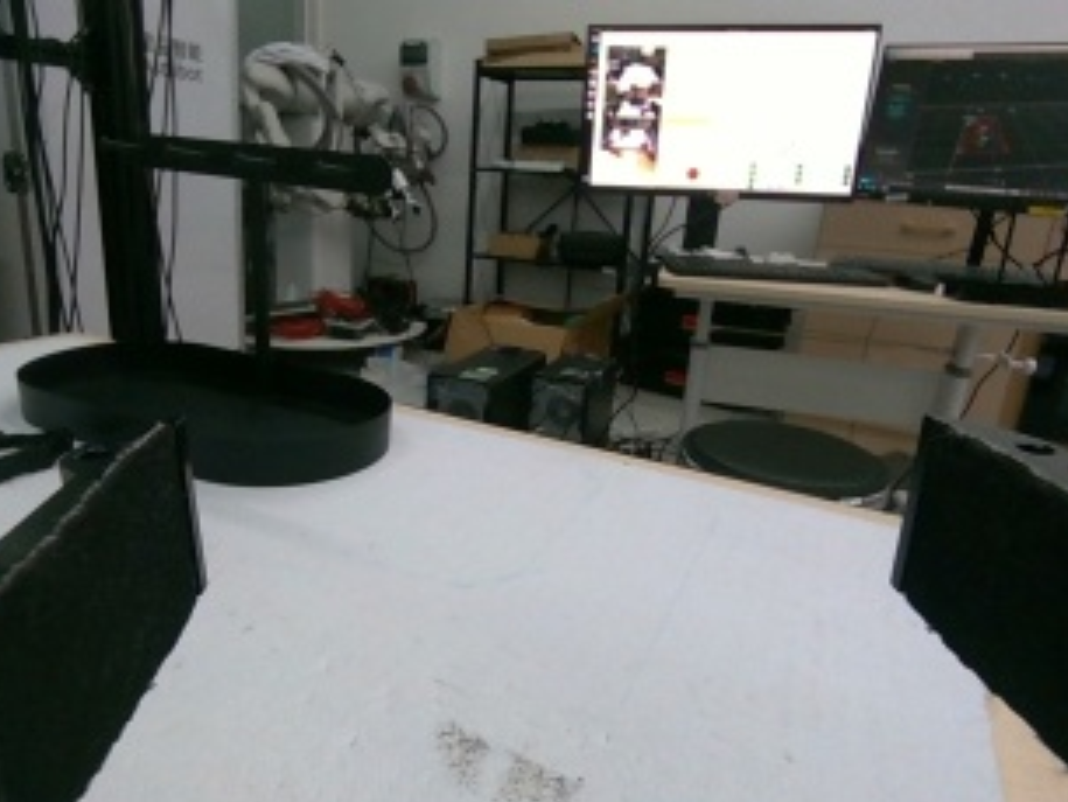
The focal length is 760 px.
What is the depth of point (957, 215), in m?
2.159
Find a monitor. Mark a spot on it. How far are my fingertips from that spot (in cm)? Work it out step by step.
Where the fingertips would meet: at (525, 463), depth ~ 11.2 cm
Monitor: at (1013, 127), depth ~ 153.1 cm
Forward = object depth - fingertip depth = 153.1 - 11.2 = 141.9 cm
Right of the fingertips ~ 110.4 cm
Down from the fingertips ~ -59.7 cm
Distance = sqrt(forward**2 + right**2 + down**2) = sqrt(141.9**2 + 110.4**2 + (-59.7)**2) = 189.4 cm
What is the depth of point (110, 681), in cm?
7.3
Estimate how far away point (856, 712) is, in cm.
28.2
